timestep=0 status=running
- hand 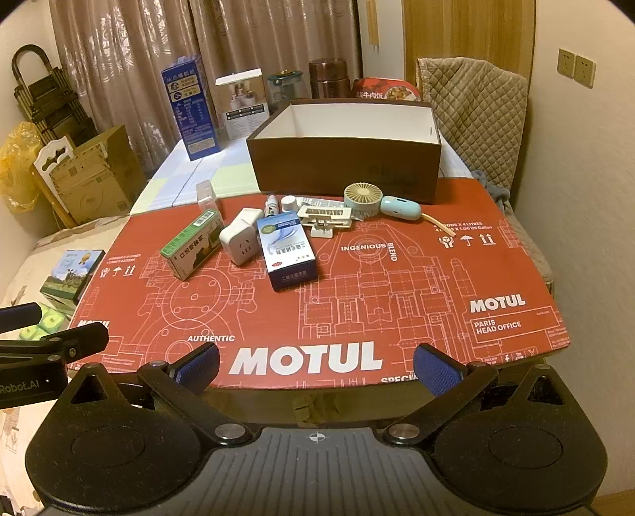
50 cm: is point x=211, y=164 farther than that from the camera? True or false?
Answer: True
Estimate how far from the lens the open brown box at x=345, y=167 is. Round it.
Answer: It's roughly 48 cm from the lens.
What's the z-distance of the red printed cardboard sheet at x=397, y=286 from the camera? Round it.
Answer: That's 38 cm.
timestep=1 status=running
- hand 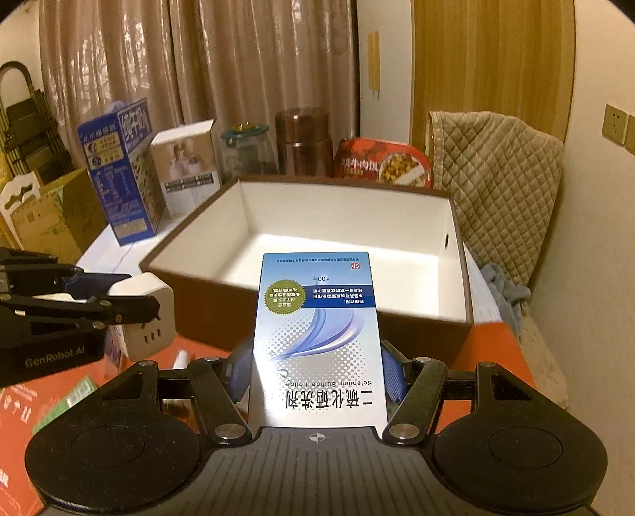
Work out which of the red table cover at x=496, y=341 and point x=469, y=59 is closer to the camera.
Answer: The red table cover at x=496, y=341 sits closer.
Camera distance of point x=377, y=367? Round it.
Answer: About 12 cm.
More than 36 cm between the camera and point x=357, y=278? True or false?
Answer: False
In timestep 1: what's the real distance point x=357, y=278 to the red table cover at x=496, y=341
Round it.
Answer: About 29 cm, straight-line.
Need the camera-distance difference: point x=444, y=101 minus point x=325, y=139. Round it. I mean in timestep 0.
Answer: 30 cm farther.
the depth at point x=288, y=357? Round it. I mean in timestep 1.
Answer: I'd say 12 cm.
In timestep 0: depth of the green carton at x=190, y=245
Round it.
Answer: Its depth is about 43 cm.
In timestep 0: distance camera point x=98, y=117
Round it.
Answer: The depth is 143 cm.
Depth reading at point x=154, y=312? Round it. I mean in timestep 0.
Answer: 40 cm.
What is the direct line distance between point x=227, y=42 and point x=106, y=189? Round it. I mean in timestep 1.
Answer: That's roughly 115 cm.
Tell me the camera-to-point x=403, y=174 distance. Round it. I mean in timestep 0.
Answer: Approximately 46 cm.
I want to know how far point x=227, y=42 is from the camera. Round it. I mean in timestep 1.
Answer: Roughly 107 cm.
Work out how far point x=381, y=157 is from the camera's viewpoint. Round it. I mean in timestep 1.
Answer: About 55 cm from the camera.
